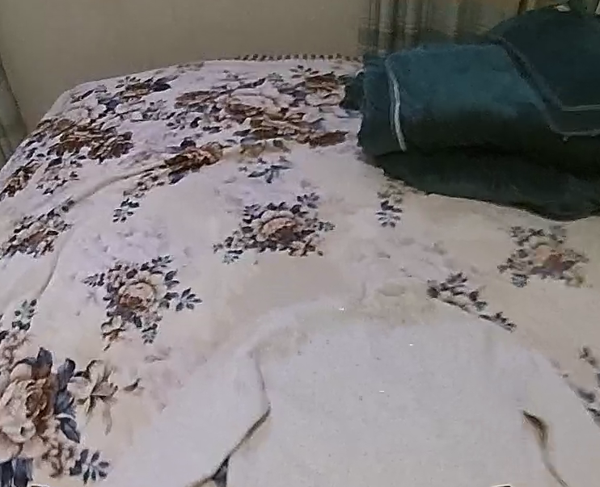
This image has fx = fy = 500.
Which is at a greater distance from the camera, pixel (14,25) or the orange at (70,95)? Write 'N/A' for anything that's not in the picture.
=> N/A
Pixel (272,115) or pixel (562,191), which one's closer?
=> pixel (562,191)
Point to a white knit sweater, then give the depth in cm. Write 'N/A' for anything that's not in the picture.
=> (377,443), 66.9 cm
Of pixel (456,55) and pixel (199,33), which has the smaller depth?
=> pixel (456,55)
